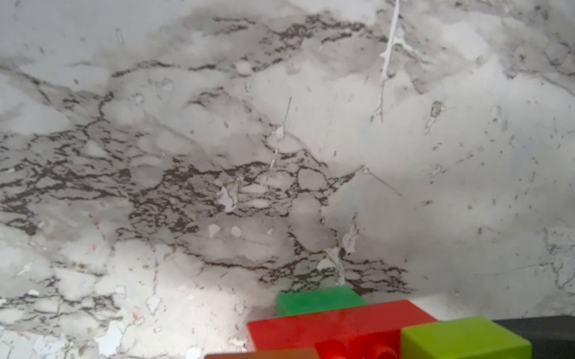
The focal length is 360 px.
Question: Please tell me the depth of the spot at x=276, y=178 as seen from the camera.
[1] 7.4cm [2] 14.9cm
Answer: 2

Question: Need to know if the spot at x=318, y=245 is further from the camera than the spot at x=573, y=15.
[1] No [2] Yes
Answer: 1

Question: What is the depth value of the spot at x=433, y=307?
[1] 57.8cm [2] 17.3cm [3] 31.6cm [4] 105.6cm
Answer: 2

